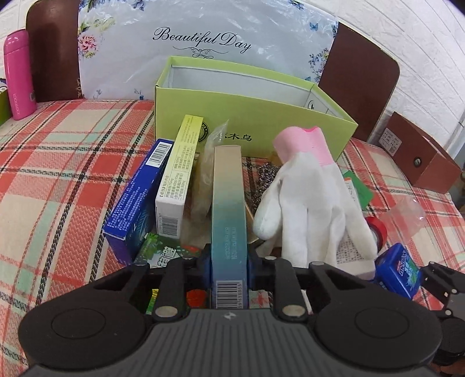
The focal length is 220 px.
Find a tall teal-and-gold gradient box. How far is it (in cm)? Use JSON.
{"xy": [230, 292], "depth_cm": 10.2}
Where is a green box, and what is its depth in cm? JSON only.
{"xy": [260, 101], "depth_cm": 23.5}
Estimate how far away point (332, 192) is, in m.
0.169
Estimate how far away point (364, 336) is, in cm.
4.1
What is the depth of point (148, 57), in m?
0.315
